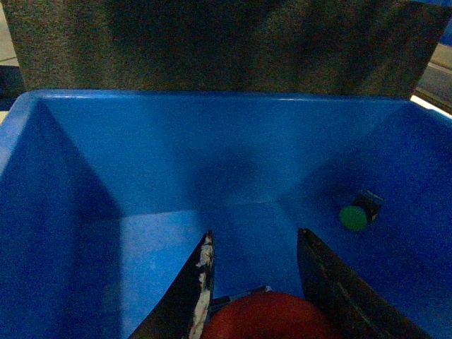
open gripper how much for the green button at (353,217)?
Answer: About 0.036 m.
